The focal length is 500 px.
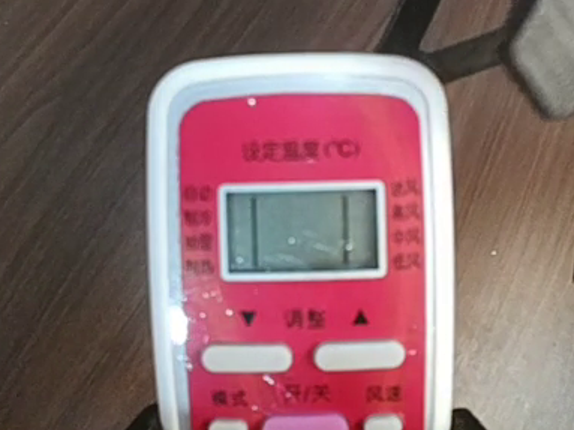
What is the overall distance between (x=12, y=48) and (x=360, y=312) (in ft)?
1.16

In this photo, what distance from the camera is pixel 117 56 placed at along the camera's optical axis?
0.33 meters

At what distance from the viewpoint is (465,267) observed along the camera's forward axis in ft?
0.97

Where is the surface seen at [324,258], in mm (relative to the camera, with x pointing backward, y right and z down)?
(-83, 6, 7)

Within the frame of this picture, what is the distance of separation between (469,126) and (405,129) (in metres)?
0.26

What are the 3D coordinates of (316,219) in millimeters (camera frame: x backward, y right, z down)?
(-83, 5, 1)

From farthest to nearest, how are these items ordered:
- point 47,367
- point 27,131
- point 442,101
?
point 27,131 → point 47,367 → point 442,101

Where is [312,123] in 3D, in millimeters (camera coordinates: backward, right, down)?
(-83, 4, -15)

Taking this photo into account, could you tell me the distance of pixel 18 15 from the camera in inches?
13.14

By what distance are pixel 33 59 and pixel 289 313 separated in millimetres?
330

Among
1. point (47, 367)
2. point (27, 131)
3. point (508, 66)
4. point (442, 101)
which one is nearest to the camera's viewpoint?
point (508, 66)

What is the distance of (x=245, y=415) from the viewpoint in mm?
83

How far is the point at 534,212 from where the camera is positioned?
0.31 metres

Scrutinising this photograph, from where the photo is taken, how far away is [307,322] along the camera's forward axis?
3.25 inches

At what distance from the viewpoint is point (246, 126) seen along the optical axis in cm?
8.3

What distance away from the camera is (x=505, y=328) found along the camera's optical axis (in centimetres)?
28.7

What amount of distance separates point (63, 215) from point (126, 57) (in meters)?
0.12

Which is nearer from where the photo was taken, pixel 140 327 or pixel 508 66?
pixel 508 66

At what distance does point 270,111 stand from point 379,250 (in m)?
0.03

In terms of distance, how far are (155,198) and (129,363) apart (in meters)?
0.22

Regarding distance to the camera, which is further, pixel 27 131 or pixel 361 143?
pixel 27 131

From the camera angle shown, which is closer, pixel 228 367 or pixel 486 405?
pixel 228 367

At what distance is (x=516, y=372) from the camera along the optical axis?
0.917 ft
